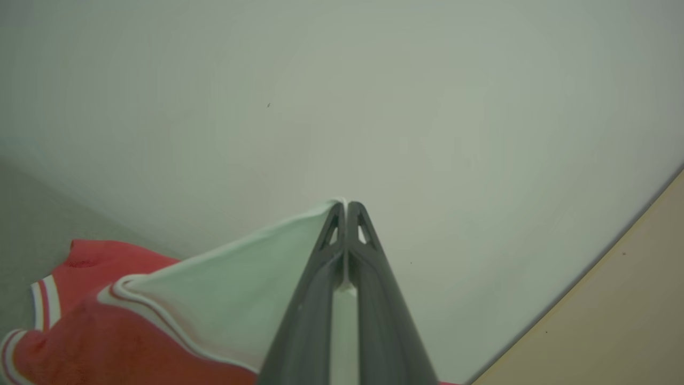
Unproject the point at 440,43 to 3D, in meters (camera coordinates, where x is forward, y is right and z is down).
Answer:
(0.528, 0.202, -0.338)

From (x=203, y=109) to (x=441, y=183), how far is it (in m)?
0.502

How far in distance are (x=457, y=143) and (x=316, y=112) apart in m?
0.323

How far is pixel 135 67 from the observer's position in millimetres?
397

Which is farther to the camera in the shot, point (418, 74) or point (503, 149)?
point (503, 149)

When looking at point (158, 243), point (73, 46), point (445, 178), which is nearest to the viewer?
point (73, 46)

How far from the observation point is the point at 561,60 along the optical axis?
56.3 cm

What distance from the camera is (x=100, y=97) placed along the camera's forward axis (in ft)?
1.285

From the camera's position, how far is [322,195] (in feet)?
1.902

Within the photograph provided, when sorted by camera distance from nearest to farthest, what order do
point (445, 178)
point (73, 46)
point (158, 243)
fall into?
point (73, 46) → point (158, 243) → point (445, 178)

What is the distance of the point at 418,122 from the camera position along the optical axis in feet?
1.846

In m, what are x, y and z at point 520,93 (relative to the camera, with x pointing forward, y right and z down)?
(0.593, 0.416, -0.264)

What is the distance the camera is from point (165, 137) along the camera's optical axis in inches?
17.52

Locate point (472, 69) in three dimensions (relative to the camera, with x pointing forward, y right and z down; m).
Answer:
(0.568, 0.290, -0.305)

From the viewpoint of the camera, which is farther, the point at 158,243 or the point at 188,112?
the point at 158,243

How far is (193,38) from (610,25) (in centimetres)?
87.4

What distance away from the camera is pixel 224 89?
0.453 metres

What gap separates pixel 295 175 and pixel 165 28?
0.326m

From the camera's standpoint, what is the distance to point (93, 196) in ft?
1.415

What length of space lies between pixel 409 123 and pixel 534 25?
32.6cm

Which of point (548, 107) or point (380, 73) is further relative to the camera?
point (548, 107)

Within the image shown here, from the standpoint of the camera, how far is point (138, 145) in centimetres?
43.3

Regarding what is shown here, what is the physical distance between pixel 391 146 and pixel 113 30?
20.28 inches
